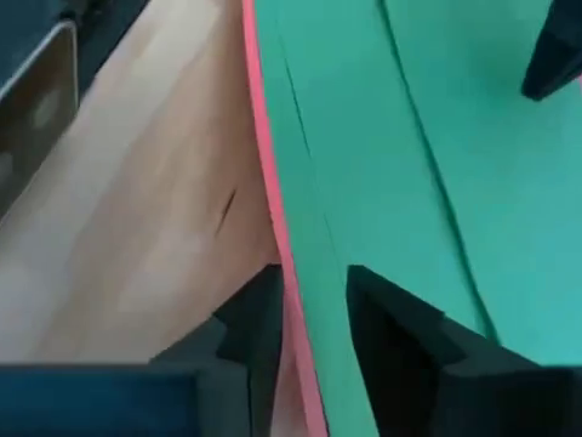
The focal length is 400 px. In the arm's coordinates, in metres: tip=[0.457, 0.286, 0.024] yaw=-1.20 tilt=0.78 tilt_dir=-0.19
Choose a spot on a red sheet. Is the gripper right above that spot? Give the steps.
Red sheet: pixel (281, 243)
Spot straight below the gripper: (266, 296)
Offset right in the picture: about 0.005 m
Offset up in the picture: about 0.019 m
Picture right, in the arm's axes = (cos(yaw), sin(yaw)) = (cos(-1.20), sin(-1.20)) = (0.362, -0.932)
Picture up, in the arm's axes = (-sin(yaw), cos(yaw)) = (0.932, 0.362)
Move = offset right * picture right + offset up * picture up = 0.005 * (0.362, -0.932) + 0.019 * (0.932, 0.362) = (0.020, 0.002) m
New position = tip + move = (0.457, 0.286) + (0.020, 0.002) = (0.477, 0.288) m
Distance to move = sqrt(0.020^2 + 0.002^2) = 0.02010 m
Lined up (within 0.02 m)? 0.02010 >= 0.02, so no
